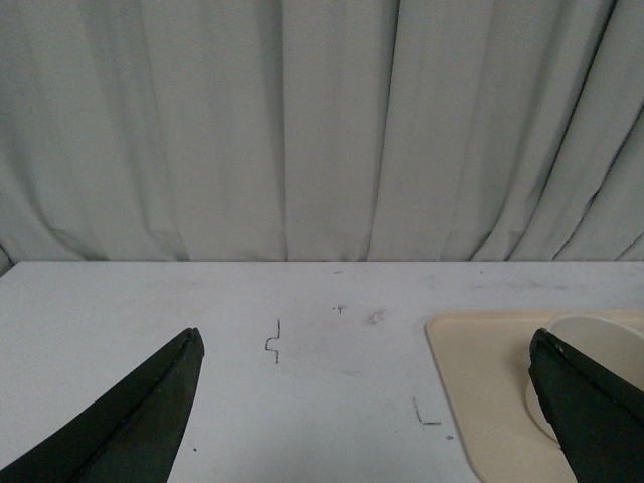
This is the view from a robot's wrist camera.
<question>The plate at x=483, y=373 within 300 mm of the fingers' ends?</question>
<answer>no</answer>
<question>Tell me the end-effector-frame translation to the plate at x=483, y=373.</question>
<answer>right: 163 mm, down: 257 mm, forward: 221 mm</answer>
